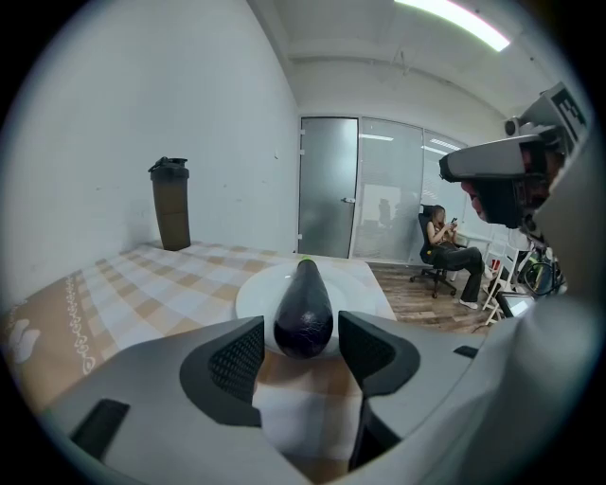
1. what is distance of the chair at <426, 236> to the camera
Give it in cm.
It's roughly 155.7cm from the lens.
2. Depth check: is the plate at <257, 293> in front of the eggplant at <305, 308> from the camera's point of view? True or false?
false
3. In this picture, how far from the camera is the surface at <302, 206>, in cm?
Its depth is about 244.6cm.
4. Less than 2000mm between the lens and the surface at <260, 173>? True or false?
true
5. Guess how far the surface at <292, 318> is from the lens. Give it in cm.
The camera is 9.1cm from the surface at <292, 318>.
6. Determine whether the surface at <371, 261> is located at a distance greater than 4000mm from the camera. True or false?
false
